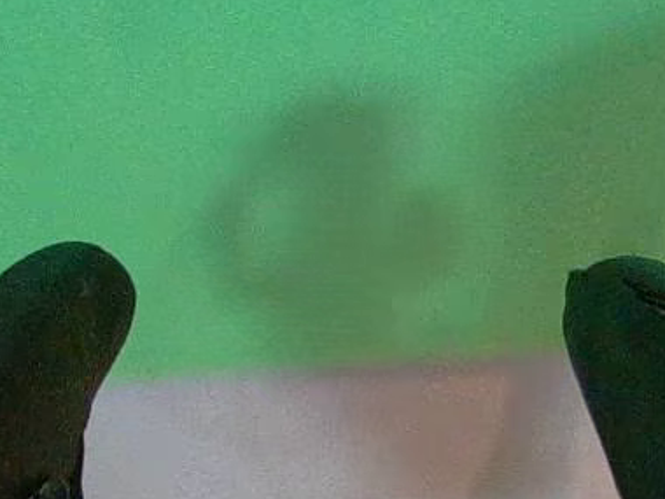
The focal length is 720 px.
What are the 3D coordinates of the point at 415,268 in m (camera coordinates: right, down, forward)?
(0.035, 0.008, 0.311)

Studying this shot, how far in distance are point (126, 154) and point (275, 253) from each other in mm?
74

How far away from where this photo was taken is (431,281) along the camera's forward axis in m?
0.32

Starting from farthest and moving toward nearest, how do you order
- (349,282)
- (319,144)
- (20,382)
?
(349,282) > (319,144) > (20,382)

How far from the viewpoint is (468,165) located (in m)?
0.28

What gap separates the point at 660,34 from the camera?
25.4 cm

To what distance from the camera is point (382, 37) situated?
9.68 inches

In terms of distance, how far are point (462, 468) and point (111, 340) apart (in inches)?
13.66

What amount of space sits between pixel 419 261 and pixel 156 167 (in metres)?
0.12

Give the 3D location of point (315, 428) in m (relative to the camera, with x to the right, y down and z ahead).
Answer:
(-0.009, 0.094, 0.377)

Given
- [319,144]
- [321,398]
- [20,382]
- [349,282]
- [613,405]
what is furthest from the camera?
[321,398]

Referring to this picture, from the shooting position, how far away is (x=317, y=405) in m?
0.36

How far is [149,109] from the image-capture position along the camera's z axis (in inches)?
10.06

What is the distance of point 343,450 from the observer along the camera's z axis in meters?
0.39

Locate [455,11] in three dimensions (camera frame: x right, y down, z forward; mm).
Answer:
(42, -81, 242)

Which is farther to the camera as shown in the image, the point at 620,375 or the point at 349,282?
the point at 349,282

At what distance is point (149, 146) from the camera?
26.4 centimetres

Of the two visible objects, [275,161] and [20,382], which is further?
[275,161]

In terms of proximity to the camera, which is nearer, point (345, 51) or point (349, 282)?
point (345, 51)

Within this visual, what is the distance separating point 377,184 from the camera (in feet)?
0.93

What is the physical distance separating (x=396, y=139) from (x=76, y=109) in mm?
119

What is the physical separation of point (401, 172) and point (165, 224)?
97 mm

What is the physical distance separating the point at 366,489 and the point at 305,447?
0.05m
